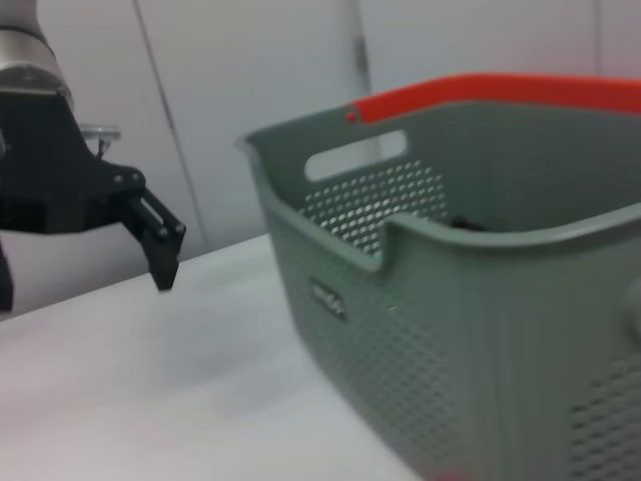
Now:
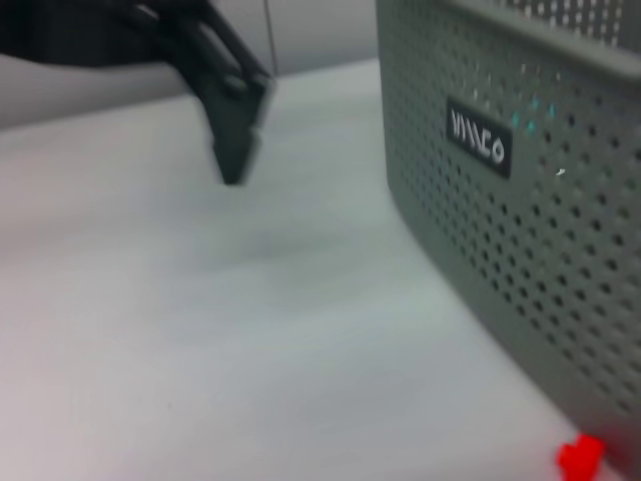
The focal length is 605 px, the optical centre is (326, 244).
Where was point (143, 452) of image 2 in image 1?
out of view
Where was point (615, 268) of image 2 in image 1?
[405, 371]
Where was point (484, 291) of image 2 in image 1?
[356, 398]
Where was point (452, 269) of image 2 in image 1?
[338, 385]
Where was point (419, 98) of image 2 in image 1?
[294, 272]
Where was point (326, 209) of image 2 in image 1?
[248, 354]
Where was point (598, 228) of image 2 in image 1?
[391, 349]
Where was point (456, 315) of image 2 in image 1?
[345, 419]
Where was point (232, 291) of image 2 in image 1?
[181, 430]
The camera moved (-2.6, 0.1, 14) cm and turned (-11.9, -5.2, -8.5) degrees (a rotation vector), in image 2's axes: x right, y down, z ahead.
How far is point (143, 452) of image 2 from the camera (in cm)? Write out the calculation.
In image 1: out of view, so can't triangulate
Depth ≈ 27.3 cm
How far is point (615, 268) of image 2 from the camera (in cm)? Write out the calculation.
In image 1: (405, 371)
Lens distortion: small
Corrected for the turn = (405, 371) rotated by (11.9, 5.2, 8.5) degrees = (449, 259)
Disparity in x = 449 - 615 = -166 px
Pixels from centre = 449 - 326 = 123 px
Depth = (focal length * move right - pixels from centre * move ahead) / disparity = (605 * (-2.6) - 123 * 14) / (-166) = (-1573 - 1722) / (-166) = -3295 / (-166) = 19.8 cm
